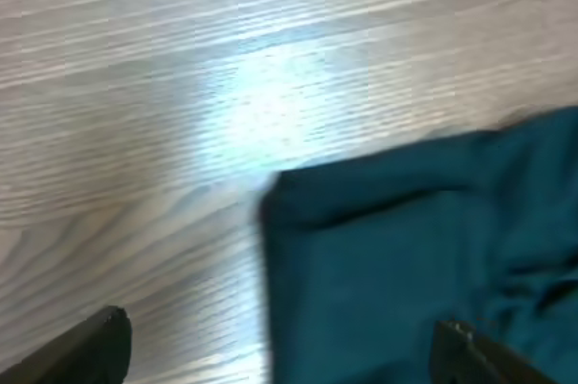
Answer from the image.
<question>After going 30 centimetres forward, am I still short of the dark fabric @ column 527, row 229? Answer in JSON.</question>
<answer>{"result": false}</answer>
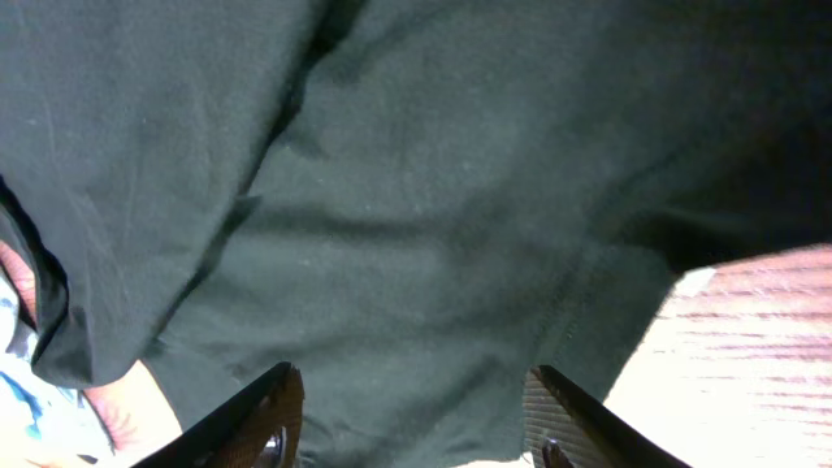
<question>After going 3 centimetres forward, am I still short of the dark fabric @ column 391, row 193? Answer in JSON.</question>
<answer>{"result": true}</answer>
